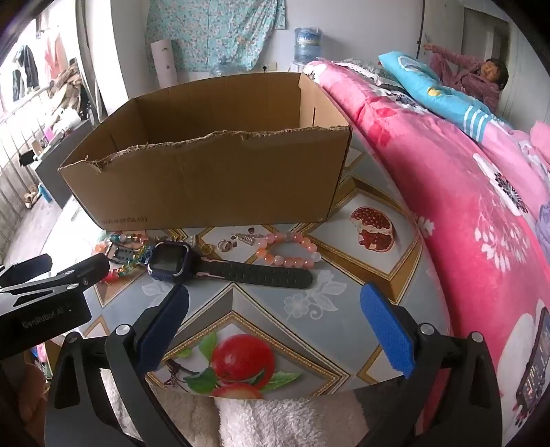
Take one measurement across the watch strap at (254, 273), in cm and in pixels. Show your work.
Real size ≈ 11.2 cm
Edge pixels: (195, 267), (312, 280)
Apparent size = sqrt((312 - 195)^2 + (280 - 267)^2) = 118 px
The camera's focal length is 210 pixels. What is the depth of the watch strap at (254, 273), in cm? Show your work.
Distance from the camera = focal length * real size / apparent size = 210 * 11.2 / 118 = 19.9 cm
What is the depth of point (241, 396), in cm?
13.0
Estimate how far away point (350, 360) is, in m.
0.144
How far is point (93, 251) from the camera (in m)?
0.205
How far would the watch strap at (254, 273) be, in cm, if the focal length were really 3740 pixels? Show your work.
Distance from the camera = focal length * real size / apparent size = 3740 * 11.2 / 118 = 355.0 cm
